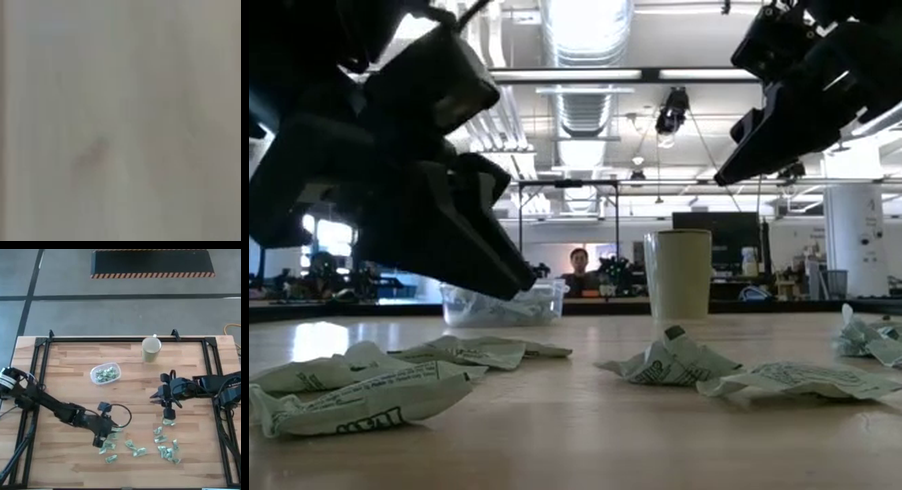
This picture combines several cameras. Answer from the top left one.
Prompt: Compared with the spot at pixel (56,209), is the spot at pixel (112,62) farther from the camera? (Y/N)
Response: Y

Prompt: Distance of the spot at pixel (54,235) from the lens?
Response: 168 mm

Prompt: Taking depth into account, what's the distance between the spot at pixel (56,209) and the spot at pixel (54,235)?
Response: 9 mm

Prompt: Give me the depth of the spot at pixel (189,46).
Response: 198 mm

Prompt: Looking at this photo, what's the depth of the spot at pixel (73,93)?
Response: 202 mm

Prompt: The spot at pixel (238,12) is how far from the camera?
Response: 201 mm

Prompt: Report the depth value at the spot at pixel (124,225).
Response: 162 mm

